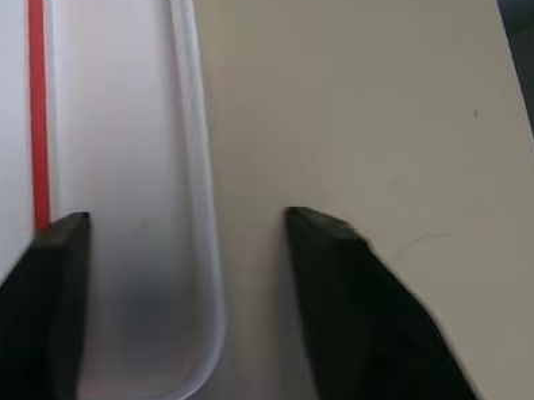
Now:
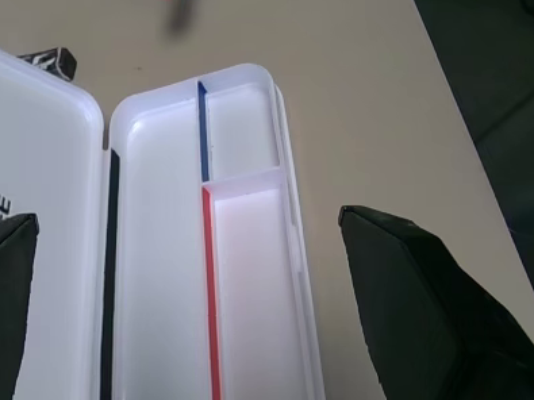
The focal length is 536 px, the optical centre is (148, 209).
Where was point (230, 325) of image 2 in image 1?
[69, 100]
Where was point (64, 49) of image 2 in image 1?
out of view
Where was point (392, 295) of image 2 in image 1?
on the gripper
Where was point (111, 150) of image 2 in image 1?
out of view
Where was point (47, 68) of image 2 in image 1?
out of view
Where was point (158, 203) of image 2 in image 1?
out of view
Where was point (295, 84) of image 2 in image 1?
out of view
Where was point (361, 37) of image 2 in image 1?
out of view
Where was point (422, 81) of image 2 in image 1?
out of view
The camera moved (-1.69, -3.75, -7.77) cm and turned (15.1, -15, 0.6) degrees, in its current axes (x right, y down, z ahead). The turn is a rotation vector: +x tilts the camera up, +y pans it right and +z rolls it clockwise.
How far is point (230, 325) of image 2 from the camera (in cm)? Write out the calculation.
Match in image 1: (69, 100)
Lens distortion: small
Corrected for the turn = (69, 100) rotated by (-15.1, 15, -0.6) degrees = (211, 244)
Shift in y = 244 - 325 = -81 px
Pixels from centre = 244 - 209 = 35 px
Depth = (focal length · move down - pixels from centre · move ahead) / shift = (536 · (-3.75) - 35 · (-7.77)) / (-81) = (-2010 - (-271.95)) / (-81) = -1738.05 / (-81) = 21.5 cm
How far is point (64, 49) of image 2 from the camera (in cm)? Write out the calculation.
Match in image 1: out of view, so can't triangulate
Estimated depth ≈ 32.7 cm
